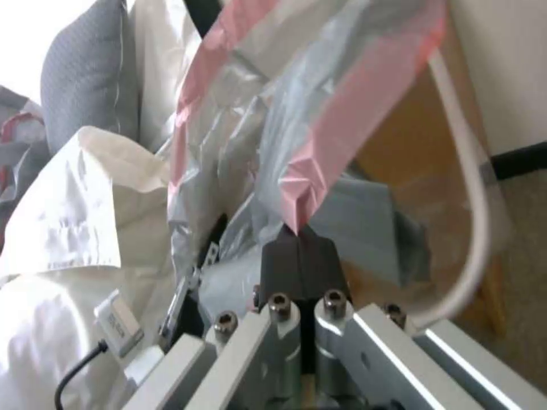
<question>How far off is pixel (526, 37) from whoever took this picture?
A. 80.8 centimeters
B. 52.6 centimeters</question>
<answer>B. 52.6 centimeters</answer>
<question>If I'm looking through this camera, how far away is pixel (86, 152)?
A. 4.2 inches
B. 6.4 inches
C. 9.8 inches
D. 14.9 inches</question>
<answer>D. 14.9 inches</answer>
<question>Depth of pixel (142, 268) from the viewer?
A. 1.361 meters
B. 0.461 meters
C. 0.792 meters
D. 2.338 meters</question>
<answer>B. 0.461 meters</answer>
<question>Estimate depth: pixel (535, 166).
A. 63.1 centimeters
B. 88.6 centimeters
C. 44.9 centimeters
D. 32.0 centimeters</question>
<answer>A. 63.1 centimeters</answer>
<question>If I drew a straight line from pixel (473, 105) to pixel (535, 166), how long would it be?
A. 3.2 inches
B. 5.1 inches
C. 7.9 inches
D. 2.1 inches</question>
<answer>C. 7.9 inches</answer>
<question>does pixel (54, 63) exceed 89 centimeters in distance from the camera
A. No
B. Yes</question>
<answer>A. No</answer>
